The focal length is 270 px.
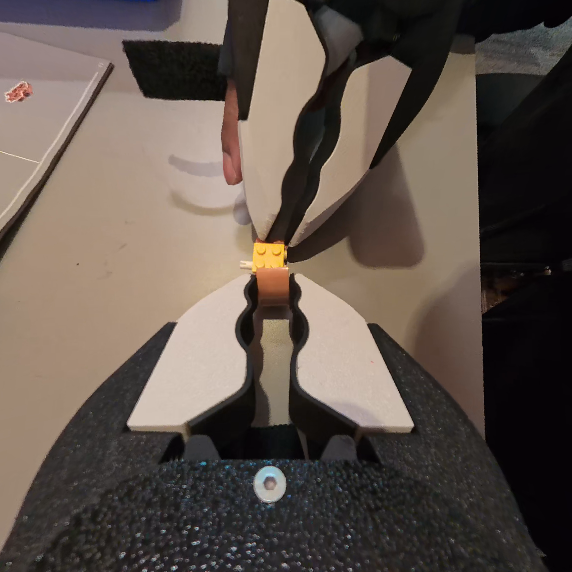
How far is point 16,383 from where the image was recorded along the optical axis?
0.136 meters

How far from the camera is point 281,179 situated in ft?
0.426

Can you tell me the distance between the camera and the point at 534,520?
0.214 m

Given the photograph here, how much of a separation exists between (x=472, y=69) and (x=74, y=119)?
298 mm

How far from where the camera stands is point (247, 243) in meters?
0.171

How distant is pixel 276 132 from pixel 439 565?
0.451ft

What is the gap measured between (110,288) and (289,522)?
159 mm

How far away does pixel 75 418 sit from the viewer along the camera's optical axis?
60 millimetres

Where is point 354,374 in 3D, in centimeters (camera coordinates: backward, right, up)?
(-7.5, 1.9, -2.5)

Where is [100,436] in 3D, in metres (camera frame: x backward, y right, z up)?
(-0.056, -0.041, -0.034)

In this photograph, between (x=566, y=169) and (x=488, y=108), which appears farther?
(x=488, y=108)

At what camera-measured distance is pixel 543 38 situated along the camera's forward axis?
143.4cm

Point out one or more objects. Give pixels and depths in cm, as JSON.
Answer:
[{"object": "grey table", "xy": [91, 291], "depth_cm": 15.4}, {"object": "grey booklet", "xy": [4, 134], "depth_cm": 17.7}, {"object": "small white pin", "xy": [244, 264], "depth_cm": 15.9}, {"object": "yellow studded brick", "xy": [268, 255], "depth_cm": 14.0}]

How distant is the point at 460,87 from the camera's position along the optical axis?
8.77 inches

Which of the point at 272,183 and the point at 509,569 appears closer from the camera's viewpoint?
the point at 509,569

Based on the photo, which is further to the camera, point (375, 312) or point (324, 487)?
point (375, 312)

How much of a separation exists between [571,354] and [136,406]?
0.230 meters

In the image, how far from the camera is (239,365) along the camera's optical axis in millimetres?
76
